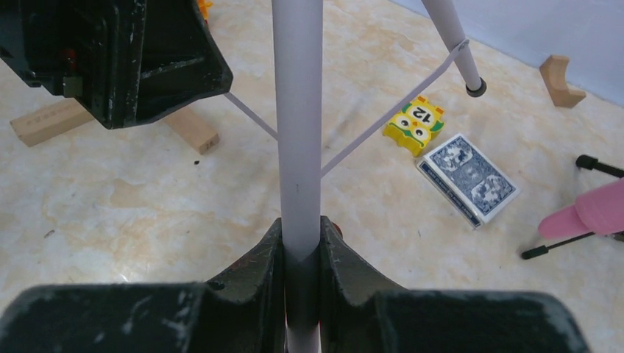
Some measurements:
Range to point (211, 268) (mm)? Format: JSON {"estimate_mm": 270}
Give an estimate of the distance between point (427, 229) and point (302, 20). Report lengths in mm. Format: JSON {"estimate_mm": 276}
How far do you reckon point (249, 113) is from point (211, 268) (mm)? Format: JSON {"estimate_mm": 167}
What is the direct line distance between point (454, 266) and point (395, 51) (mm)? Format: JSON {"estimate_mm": 295}
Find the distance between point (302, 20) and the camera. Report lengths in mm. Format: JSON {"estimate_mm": 81}
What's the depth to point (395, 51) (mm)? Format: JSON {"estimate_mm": 440}
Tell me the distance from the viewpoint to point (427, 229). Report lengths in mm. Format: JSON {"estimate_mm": 315}
